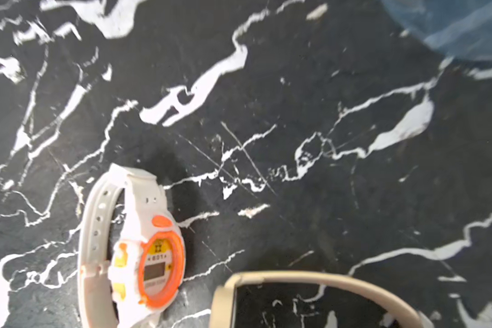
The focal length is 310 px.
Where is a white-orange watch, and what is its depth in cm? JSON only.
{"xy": [136, 281], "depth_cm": 9.8}
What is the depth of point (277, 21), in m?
0.126
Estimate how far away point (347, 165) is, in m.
0.119
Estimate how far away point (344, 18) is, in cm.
12.2
